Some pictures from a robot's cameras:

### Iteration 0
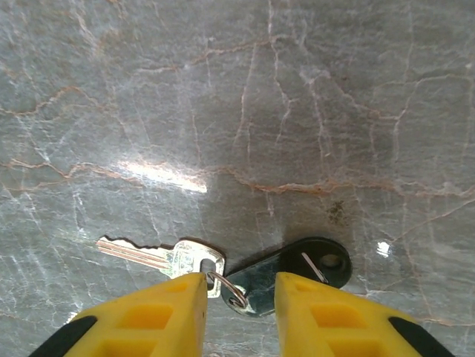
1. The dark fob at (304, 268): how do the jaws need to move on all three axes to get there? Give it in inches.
right 0.8, up 0.1 and forward 0.2
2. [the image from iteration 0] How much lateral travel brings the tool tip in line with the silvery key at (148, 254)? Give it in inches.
left 1.4

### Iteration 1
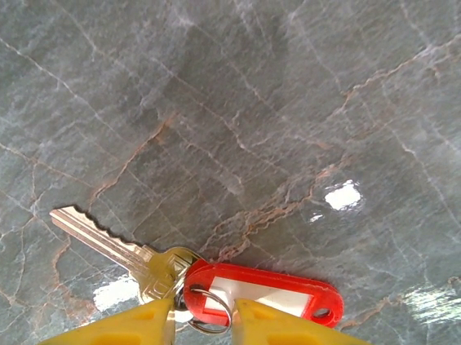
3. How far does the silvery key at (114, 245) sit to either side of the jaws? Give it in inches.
left 1.1
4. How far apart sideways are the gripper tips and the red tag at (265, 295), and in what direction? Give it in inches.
right 0.7

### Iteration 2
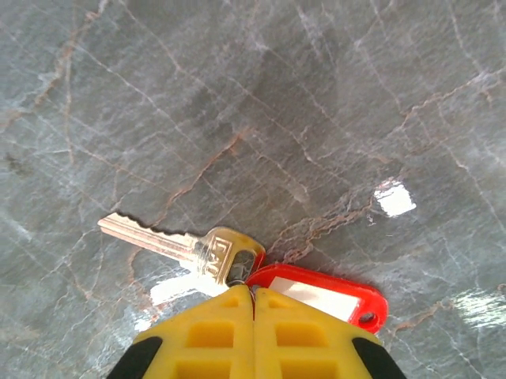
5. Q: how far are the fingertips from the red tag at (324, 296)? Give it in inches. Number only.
0.9
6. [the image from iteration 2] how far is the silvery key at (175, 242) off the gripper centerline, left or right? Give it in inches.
left 1.0
